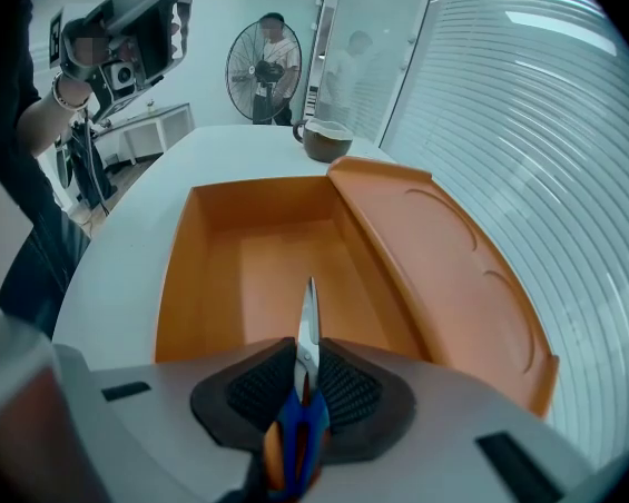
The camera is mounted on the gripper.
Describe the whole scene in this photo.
A gripper holding scissors with blue and orange handles is over a white table, pointing toward an open, empty orange box with its lid leaning beside it. A dark cup sits at the far end of the table, near window blinds on the right. In the background are a round fan, a person in a white top and a white desk, with part of another person and some equipment on the left.
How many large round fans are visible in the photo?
There is one large round fan.
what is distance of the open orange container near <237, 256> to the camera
14.8 cm
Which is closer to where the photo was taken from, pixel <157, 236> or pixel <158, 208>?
pixel <157, 236>
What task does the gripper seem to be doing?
Moving scissors into or out of an orange box
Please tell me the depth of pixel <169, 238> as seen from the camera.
15.1 cm
